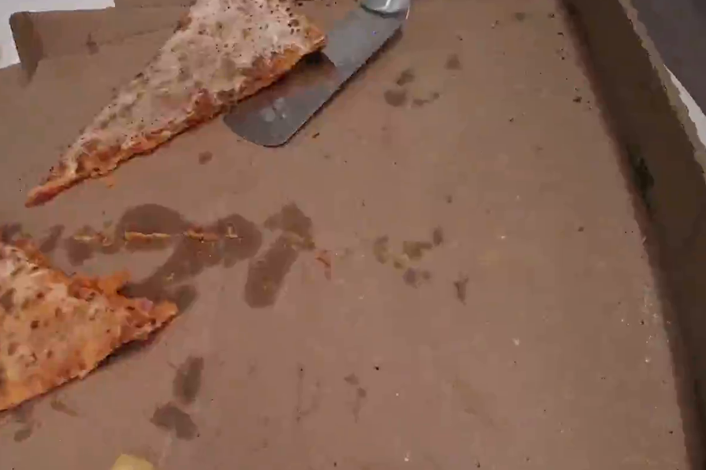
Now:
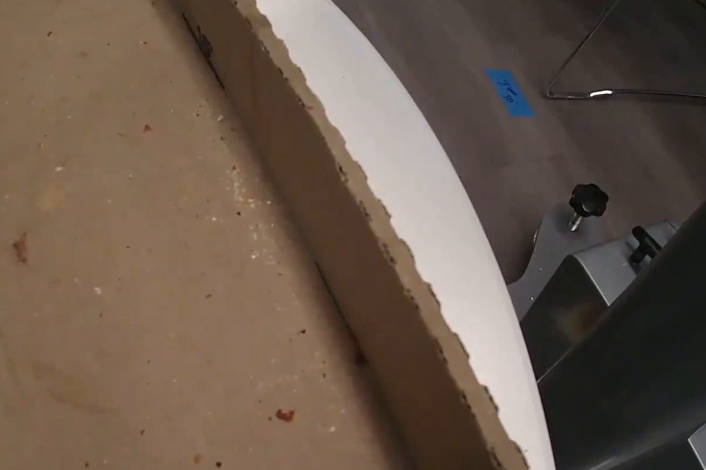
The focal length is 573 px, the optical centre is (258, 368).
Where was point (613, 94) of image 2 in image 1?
out of view
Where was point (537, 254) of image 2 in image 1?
out of view
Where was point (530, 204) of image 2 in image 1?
out of view
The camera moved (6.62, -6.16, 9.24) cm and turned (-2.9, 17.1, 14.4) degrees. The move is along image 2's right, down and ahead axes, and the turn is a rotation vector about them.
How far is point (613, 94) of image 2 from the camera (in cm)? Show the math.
Same point in image 1: out of view, so can't triangulate
Estimated depth ≈ 116.4 cm
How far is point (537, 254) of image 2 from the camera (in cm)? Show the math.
Same point in image 1: out of view, so can't triangulate
Estimated depth ≈ 95.8 cm
